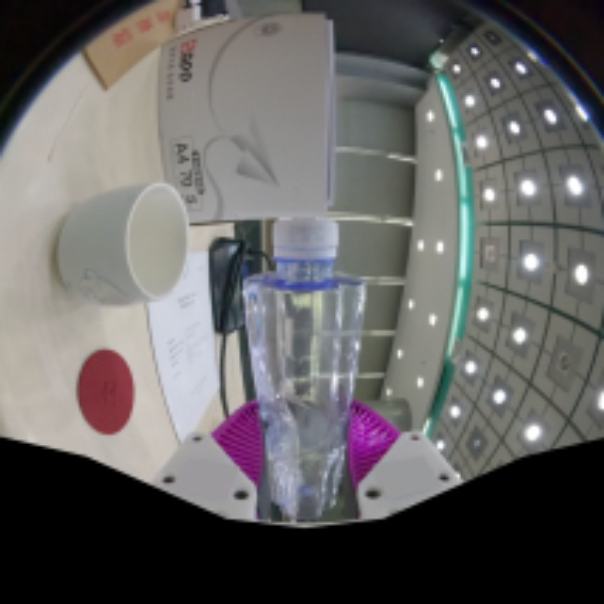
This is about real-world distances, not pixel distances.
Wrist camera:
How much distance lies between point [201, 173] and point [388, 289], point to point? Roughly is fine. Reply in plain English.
I'd say 18 ft.

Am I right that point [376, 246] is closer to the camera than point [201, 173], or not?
nope

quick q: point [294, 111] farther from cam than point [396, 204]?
nope

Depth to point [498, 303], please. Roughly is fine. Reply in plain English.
Estimated at 7 ft.

